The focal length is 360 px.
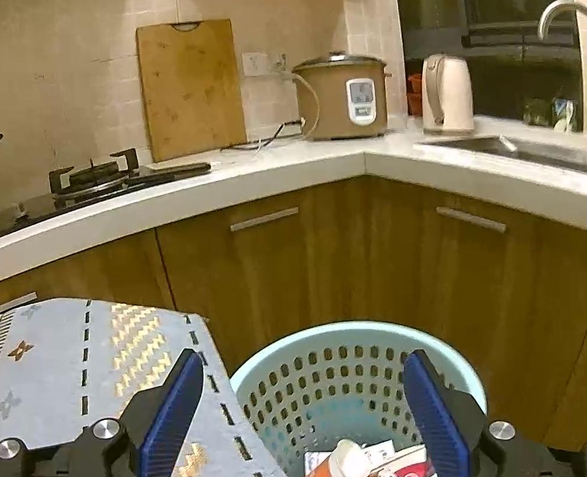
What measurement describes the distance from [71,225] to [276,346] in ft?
1.168

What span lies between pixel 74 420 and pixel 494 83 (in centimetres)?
131.9

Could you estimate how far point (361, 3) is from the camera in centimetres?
108.5

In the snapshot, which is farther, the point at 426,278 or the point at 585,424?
the point at 426,278

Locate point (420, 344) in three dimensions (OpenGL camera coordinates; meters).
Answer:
(0.151, -0.124, -0.399)

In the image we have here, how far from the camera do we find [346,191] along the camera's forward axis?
0.756 m

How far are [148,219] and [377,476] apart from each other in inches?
19.39

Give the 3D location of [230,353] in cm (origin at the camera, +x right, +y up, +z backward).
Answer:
(-12.8, -23.1, -70.6)

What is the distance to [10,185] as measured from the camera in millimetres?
833

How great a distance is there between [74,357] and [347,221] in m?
0.599

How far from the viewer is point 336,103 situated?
0.904 meters

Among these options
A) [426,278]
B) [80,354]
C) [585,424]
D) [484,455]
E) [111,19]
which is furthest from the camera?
[111,19]

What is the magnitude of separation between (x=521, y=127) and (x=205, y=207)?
0.948m

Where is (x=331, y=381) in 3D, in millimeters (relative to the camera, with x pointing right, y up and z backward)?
(51, -191, -462)

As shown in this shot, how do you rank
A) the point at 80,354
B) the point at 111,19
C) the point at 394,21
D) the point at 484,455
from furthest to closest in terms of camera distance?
the point at 394,21 → the point at 111,19 → the point at 80,354 → the point at 484,455

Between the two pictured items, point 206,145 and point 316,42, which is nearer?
point 206,145

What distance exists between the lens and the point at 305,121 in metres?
0.985

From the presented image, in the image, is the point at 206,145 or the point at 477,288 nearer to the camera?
the point at 477,288

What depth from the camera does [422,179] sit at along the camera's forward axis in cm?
62.3

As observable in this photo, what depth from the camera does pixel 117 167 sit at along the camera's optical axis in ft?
2.523

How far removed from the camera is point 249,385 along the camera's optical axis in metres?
0.386

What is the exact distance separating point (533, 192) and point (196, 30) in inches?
41.45

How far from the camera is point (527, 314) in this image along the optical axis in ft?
1.648
